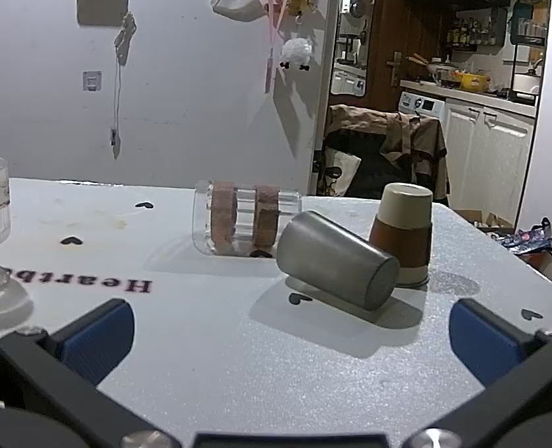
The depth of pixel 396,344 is 0.4 meters.
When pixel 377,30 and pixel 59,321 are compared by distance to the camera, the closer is pixel 59,321.
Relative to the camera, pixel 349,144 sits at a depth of 1.5 meters.
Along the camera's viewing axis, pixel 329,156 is 1.5 meters out.
